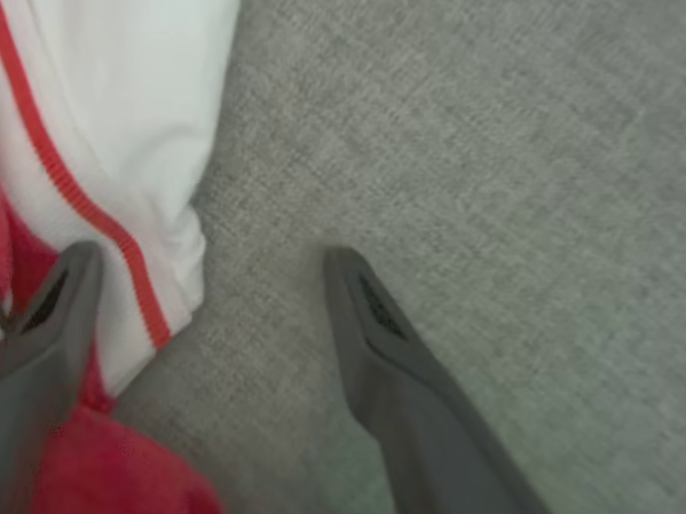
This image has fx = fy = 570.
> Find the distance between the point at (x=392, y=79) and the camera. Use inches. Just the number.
4.0
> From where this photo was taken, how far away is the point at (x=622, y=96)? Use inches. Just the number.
4.4
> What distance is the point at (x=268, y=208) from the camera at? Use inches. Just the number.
3.9
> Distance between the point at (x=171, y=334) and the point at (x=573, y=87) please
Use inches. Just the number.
3.2
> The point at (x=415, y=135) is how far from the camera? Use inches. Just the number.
4.0
